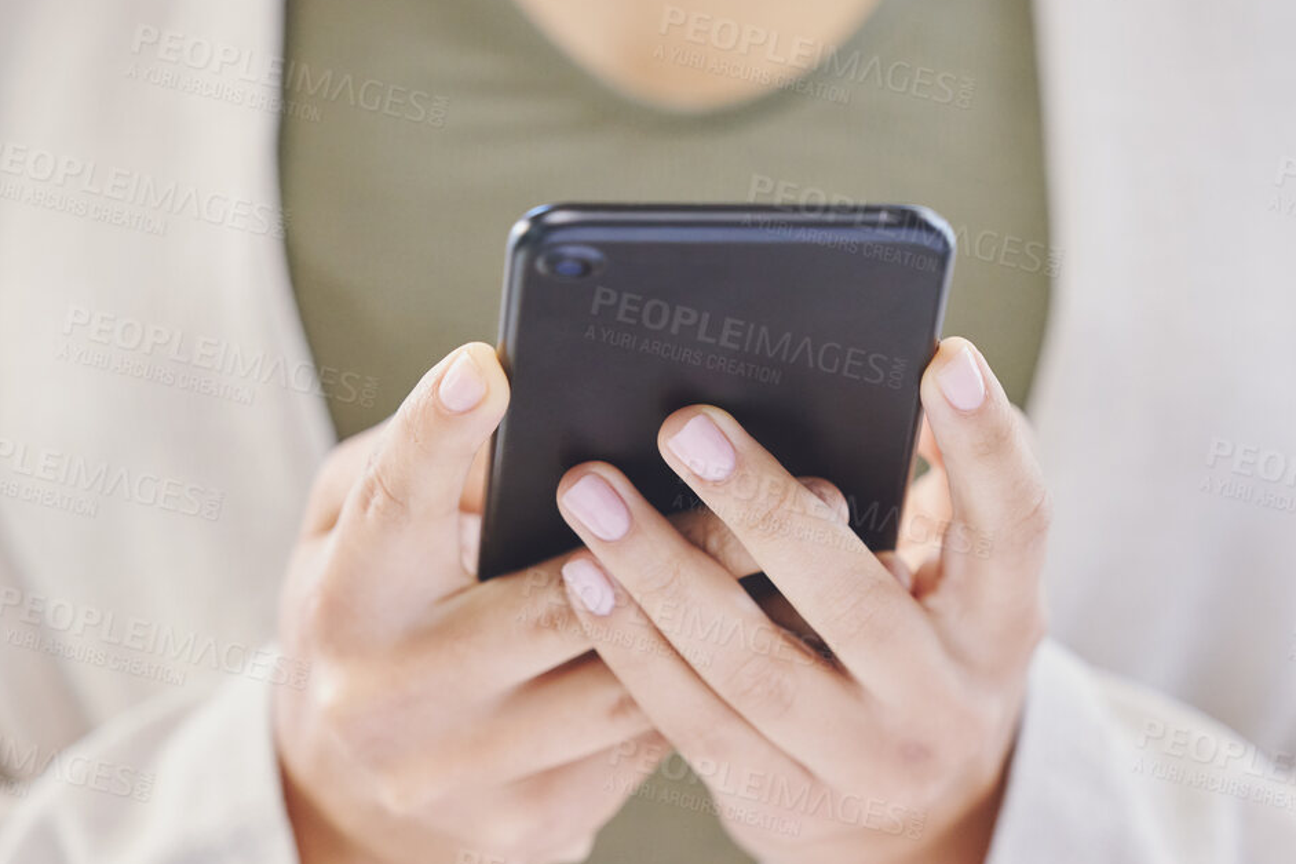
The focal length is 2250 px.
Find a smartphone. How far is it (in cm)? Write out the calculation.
Pixel: (712, 345)
Edge pixels: (511, 392), (945, 301)
Apparent size = sqrt((945 - 511)^2 + (392 - 301)^2) = 443 px
Physical size ≈ 7.5 cm
Depth = focal length * physical size / apparent size = 2250 * 7.5 / 443 = 38.1 cm
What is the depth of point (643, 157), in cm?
50.8
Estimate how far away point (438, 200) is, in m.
0.510
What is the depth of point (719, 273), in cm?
37.4
